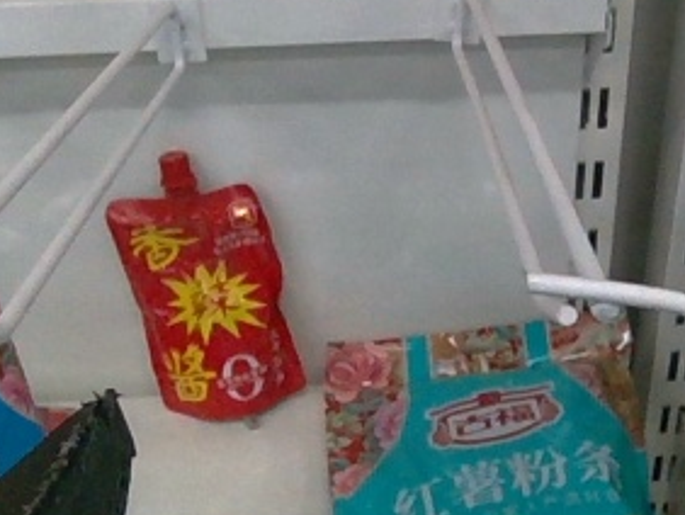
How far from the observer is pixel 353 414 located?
0.611 metres

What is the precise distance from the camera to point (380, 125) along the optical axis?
567mm

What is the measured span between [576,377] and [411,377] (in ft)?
0.348

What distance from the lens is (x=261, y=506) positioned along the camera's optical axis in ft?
1.881

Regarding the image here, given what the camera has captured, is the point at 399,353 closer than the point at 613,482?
No

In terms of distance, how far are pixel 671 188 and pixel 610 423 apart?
0.524ft

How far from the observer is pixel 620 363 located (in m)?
0.608

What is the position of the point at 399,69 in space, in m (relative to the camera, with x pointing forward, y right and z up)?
(0.547, 0.033, 0.106)

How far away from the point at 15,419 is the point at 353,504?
20.8cm

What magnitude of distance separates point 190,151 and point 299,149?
0.062 meters

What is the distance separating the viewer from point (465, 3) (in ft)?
1.625

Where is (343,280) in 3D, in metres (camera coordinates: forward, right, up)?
(0.623, 0.002, -0.015)

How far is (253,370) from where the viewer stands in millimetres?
623

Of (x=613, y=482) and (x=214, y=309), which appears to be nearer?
(x=613, y=482)

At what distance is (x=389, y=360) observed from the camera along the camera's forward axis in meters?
0.634

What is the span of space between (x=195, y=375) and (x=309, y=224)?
119 millimetres

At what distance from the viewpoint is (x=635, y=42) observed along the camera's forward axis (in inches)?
22.80

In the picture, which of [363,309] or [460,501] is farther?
[363,309]

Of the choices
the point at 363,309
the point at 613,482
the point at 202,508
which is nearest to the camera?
the point at 613,482

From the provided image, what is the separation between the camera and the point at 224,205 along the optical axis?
0.584m

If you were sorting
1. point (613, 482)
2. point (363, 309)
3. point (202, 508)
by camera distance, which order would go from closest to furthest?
point (613, 482) → point (202, 508) → point (363, 309)

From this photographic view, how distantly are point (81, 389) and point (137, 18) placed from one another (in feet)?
0.897

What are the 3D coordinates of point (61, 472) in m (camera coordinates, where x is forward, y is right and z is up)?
(0.087, -0.024, -0.019)
